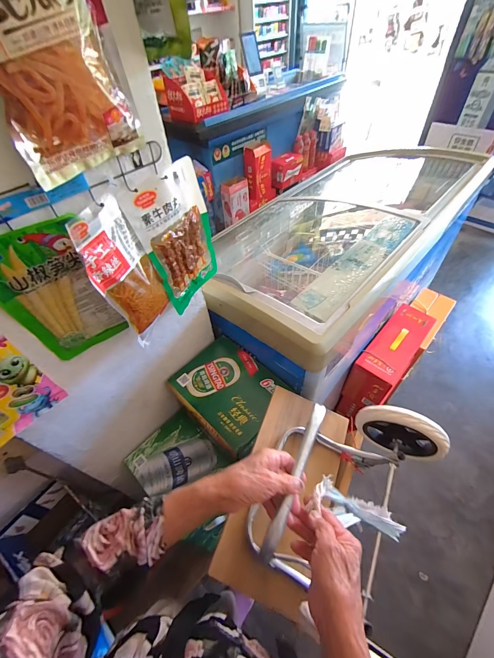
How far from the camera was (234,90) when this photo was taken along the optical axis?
2.11 meters

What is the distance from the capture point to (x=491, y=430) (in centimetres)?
129.6

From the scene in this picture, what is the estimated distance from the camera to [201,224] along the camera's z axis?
0.59m

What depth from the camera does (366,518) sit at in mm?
433

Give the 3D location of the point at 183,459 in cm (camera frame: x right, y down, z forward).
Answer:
(-18.2, 37.6, 82.3)

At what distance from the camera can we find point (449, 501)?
45.75 inches

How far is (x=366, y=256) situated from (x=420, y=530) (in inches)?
43.44

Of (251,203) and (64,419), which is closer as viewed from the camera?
(64,419)

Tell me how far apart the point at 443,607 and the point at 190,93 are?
114.96 inches

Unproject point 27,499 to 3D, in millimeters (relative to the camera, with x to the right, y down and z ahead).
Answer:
(-596, 463, 778)

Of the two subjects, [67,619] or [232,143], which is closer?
[67,619]

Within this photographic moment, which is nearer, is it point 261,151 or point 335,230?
point 335,230

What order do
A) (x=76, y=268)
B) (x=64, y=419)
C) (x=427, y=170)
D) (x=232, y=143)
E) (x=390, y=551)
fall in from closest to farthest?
1. (x=76, y=268)
2. (x=64, y=419)
3. (x=390, y=551)
4. (x=427, y=170)
5. (x=232, y=143)

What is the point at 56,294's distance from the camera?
1.484 ft

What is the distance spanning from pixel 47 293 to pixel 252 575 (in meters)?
0.56

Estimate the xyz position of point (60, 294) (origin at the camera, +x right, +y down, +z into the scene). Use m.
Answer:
(-0.298, -0.054, 0.459)

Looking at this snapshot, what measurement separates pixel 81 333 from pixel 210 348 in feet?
1.33

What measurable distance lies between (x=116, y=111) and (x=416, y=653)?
158.9 centimetres

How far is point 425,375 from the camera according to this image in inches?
58.45

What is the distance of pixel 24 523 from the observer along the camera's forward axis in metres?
0.78

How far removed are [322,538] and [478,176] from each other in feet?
4.50

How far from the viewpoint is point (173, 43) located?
0.38 m

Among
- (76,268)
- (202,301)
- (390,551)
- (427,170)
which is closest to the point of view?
(76,268)
